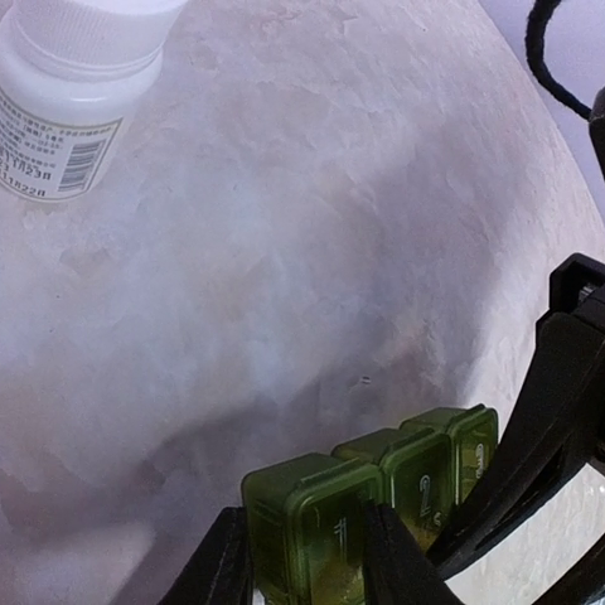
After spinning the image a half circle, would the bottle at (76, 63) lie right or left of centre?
right
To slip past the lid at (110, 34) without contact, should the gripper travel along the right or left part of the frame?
right
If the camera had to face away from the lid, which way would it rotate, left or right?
right
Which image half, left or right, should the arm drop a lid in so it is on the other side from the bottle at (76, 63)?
right
